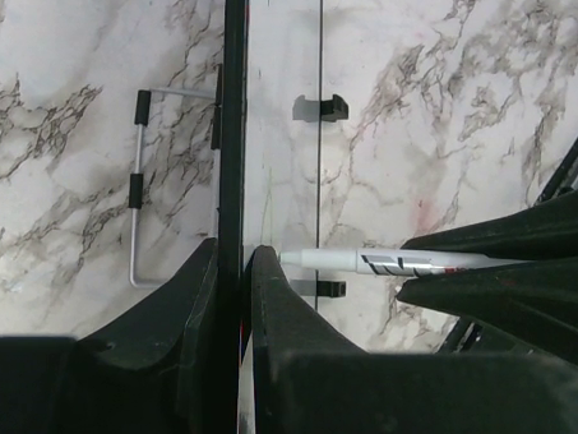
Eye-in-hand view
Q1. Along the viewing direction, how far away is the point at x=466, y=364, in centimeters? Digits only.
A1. 3.5

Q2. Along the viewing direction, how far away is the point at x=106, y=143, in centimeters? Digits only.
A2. 36.2

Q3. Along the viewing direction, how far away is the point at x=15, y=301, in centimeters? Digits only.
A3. 33.5

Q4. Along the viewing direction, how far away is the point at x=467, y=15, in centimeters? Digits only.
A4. 51.5

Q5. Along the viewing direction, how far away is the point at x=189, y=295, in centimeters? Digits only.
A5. 10.1

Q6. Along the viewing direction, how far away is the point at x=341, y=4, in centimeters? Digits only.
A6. 45.2

